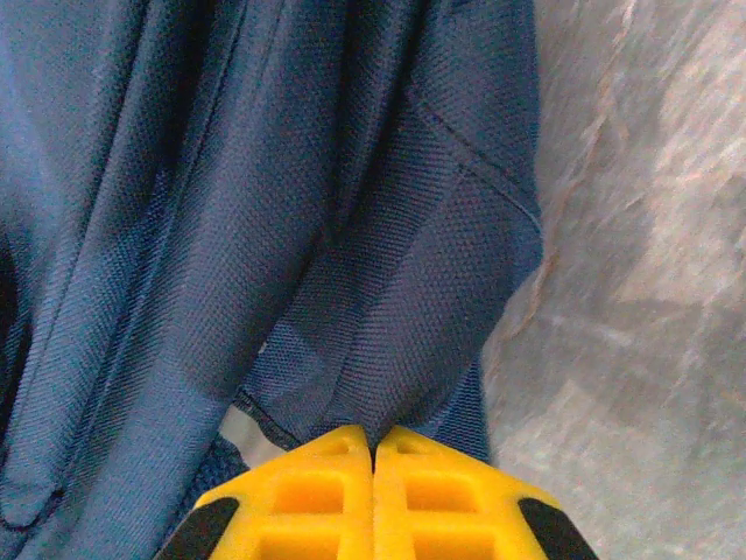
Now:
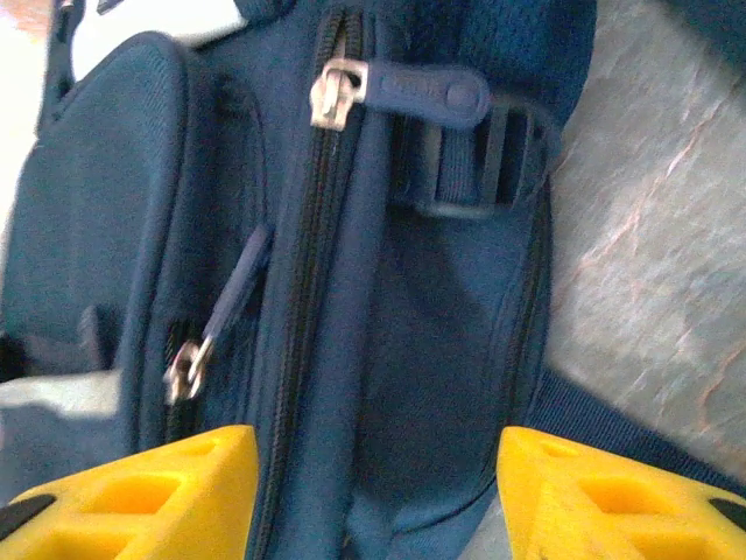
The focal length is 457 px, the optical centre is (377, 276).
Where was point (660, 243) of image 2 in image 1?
[655, 118]
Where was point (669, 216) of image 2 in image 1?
[653, 78]
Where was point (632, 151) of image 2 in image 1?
[569, 22]
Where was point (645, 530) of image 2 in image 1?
on the gripper
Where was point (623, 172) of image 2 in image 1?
[568, 53]
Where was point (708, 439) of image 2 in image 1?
out of view
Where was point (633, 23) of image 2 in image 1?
out of view
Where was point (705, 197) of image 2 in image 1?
[692, 30]
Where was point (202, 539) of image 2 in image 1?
on the gripper
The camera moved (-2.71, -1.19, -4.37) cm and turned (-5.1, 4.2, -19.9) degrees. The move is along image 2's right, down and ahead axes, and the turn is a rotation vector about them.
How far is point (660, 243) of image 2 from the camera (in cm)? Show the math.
Match in image 1: (655, 118)
Lens distortion: small
Without the rotation = (655, 118) rotated by (5.1, -4.2, 19.9) degrees = (660, 178)
Shift in y = 178 - 243 = -65 px
Pixels from centre = 178 - 276 = -98 px
Depth = (focal length × move down - pixels from centre × move ahead) / shift = (457 × (-1.19) - (-98) × (-4.37)) / (-65) = (-543.83 - 428.26) / (-65) = -972.09 / (-65) = 15.0 cm
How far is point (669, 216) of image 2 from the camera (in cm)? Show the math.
Match in image 1: (653, 78)
Lens distortion: small
Without the rotation = (653, 78) rotated by (5.1, -4.2, 19.9) degrees = (674, 140)
Shift in y = 140 - 216 = -76 px
Pixels from centre = 140 - 276 = -136 px
Depth = (focal length × move down - pixels from centre × move ahead) / shift = (457 × (-1.19) - (-136) × (-4.37)) / (-76) = (-543.83 - 594.32) / (-76) = -1138.15 / (-76) = 15.0 cm
